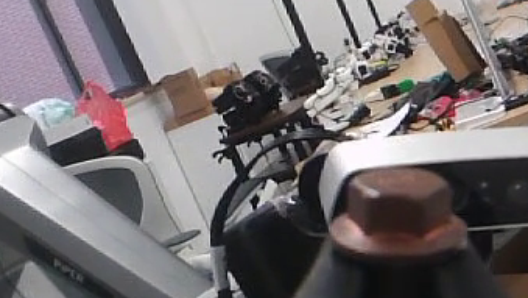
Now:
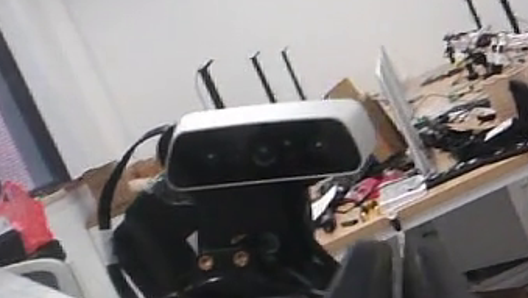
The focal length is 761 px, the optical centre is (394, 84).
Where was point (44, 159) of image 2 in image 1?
[124, 64]
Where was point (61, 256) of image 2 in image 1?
[140, 155]
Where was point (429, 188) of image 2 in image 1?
[508, 109]
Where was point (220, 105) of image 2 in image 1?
[294, 17]
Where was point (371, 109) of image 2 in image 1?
[448, 29]
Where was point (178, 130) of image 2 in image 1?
moved
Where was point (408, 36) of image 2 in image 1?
out of view
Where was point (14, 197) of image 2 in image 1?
[96, 96]
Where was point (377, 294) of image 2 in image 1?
on the gripper
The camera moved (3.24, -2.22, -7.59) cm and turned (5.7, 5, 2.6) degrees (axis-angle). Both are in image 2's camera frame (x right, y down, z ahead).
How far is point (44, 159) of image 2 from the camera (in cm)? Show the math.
Match in image 1: (124, 64)
Lens distortion: small
Corrected for the turn = (124, 64) rotated by (-5.7, -5, -2.6) degrees = (47, 155)
Disparity in y = 155 - 159 = -4 px, too small to triangulate
Estimated depth ≈ 470.6 cm
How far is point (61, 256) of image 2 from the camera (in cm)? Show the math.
Match in image 1: (140, 155)
Lens distortion: small
Corrected for the turn = (140, 155) rotated by (-5.7, -5, -2.6) degrees = (65, 250)
Disparity in y = 250 - 256 = -6 px, too small to triangulate
Estimated depth ≈ 316.2 cm
